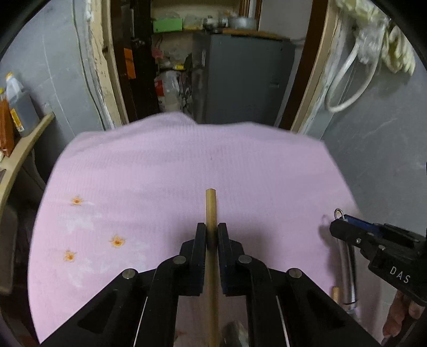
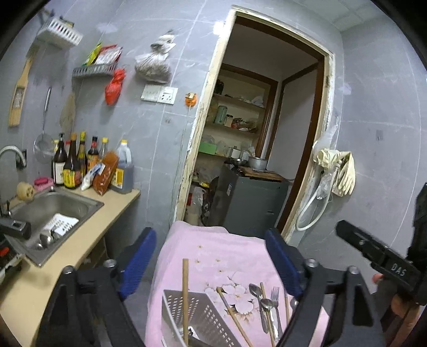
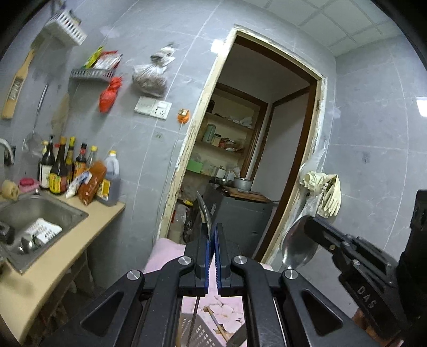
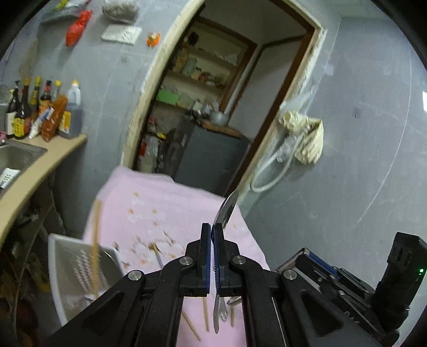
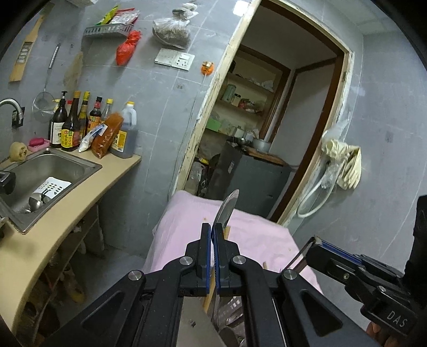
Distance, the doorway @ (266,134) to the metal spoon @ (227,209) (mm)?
2060
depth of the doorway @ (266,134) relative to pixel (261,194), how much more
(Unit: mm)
600
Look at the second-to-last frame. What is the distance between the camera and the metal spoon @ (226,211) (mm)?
126
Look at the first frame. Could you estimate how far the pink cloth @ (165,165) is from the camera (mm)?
185
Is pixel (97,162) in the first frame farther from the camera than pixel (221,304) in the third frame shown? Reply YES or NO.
NO.
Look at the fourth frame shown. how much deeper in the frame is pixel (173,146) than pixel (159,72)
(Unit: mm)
891
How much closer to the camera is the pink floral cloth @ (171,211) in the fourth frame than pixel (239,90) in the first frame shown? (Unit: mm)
307
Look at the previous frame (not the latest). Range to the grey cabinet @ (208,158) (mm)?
1258
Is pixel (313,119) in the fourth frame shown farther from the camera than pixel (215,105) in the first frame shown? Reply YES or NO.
NO.
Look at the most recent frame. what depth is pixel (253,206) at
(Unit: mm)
1371
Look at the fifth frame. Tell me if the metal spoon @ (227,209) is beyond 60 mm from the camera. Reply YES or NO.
YES.
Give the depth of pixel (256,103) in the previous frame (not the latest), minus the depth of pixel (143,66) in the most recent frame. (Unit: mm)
804
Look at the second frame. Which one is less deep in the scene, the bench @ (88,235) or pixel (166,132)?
bench @ (88,235)
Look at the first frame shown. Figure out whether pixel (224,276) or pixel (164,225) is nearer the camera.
pixel (224,276)
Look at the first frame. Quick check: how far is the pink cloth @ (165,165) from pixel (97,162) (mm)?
98
